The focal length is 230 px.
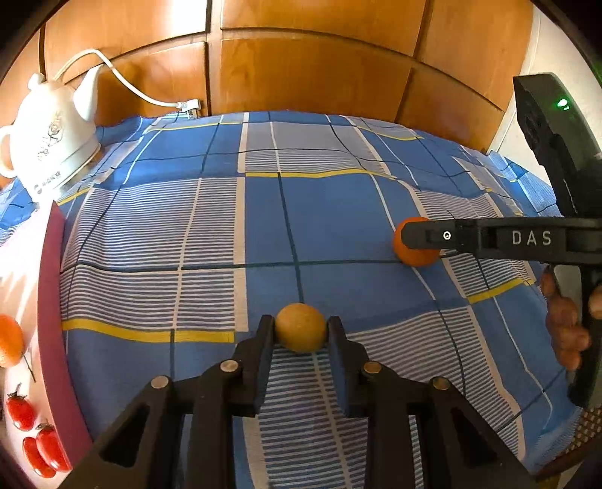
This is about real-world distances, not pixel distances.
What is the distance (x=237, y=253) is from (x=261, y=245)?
0.059 ft

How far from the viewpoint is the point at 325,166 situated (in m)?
0.23

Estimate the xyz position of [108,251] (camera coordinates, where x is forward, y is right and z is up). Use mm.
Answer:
(133, -146, 8)

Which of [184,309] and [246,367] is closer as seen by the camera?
[246,367]

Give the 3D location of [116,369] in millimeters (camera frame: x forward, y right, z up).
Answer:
(90, -103, -61)

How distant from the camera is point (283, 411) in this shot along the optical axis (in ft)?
0.32

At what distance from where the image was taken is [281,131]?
27.8cm

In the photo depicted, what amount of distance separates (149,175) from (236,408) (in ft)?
0.77

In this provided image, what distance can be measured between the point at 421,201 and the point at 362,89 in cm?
30.2

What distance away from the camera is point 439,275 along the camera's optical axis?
6.40 inches

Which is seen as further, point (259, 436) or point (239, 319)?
point (239, 319)

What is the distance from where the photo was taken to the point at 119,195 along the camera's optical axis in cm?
17.2

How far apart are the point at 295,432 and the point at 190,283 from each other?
105mm

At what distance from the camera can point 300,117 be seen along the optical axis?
1.051 feet

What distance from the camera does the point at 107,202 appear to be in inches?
6.40

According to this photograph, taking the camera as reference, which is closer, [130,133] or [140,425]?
[140,425]

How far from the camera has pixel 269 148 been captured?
245 millimetres

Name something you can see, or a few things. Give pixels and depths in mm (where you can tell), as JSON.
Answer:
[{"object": "tray", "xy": [51, 301]}, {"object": "checked tabletop", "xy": [339, 211], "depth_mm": 192}, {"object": "small yellow fruit", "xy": [300, 327], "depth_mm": 107}]
